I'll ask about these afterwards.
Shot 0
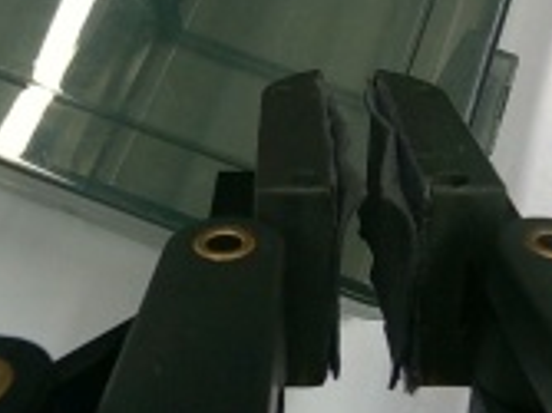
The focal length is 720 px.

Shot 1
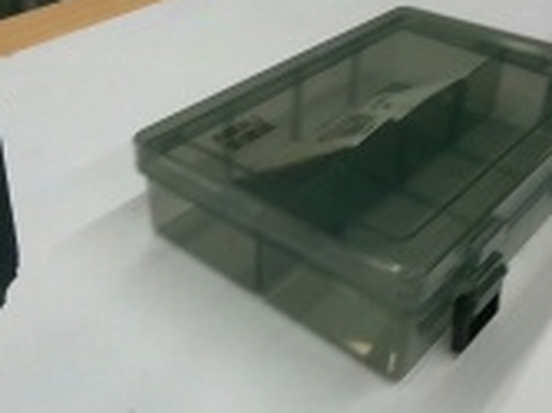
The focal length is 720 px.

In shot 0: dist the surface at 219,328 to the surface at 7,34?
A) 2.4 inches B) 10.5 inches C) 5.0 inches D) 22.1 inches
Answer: C
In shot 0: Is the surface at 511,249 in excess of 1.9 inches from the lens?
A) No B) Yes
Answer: B
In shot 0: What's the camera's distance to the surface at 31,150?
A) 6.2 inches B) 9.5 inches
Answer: A
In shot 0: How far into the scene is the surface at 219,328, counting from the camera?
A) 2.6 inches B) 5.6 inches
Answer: A
